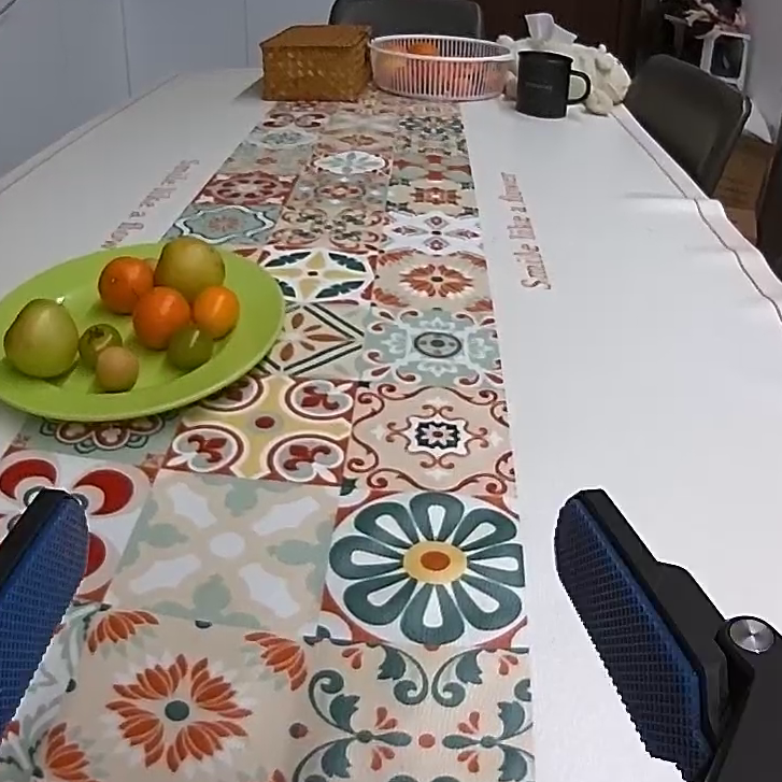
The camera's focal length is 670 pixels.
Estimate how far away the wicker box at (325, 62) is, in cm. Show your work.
Actual size ≈ 16.5 cm
Edge pixels: (262, 62), (367, 62)
Apparent size = 367 - 262 = 105 px
Depth = focal length × actual size / apparent size = 670 × 16.5 / 105 = 105.3 cm
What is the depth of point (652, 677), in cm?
7.3
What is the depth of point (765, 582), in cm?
25.6
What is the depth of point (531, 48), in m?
1.063
